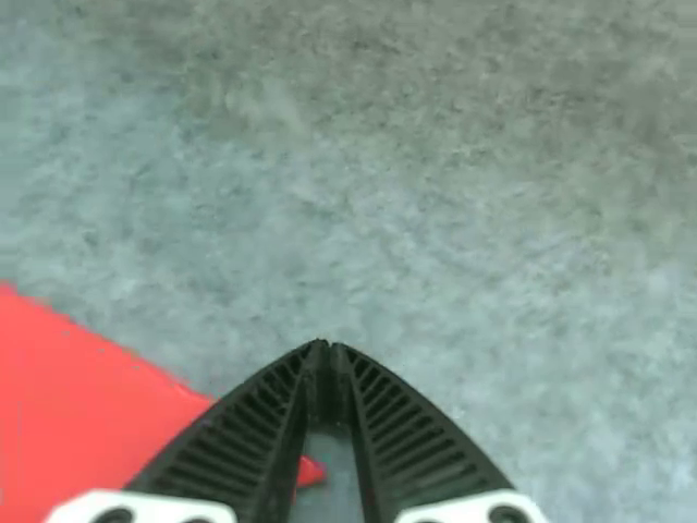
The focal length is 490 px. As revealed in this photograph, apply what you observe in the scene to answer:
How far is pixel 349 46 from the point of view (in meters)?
0.156

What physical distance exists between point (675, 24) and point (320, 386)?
0.172 meters

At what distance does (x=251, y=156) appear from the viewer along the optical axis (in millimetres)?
140

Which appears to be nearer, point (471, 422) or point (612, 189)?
point (471, 422)

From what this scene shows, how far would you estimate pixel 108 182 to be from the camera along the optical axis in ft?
0.443

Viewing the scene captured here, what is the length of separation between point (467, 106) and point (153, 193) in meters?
0.096

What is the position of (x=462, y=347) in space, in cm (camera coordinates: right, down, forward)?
(2.6, 2.2, 12.5)

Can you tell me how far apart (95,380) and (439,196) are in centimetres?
9.8

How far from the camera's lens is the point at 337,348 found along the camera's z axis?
0.382 feet

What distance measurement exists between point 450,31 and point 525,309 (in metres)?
0.094

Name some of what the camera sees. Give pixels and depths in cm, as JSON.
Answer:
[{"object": "red triangle", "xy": [77, 426], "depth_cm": 10.8}]

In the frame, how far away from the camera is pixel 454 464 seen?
0.084m

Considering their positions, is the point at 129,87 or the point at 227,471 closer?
the point at 227,471

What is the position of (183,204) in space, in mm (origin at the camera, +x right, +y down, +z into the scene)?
(-49, -16, 134)

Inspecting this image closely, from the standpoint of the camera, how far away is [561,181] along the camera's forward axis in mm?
145

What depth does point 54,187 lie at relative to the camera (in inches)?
5.26

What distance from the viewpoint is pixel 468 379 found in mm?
122

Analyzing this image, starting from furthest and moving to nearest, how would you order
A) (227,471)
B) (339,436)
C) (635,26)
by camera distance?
(635,26), (339,436), (227,471)
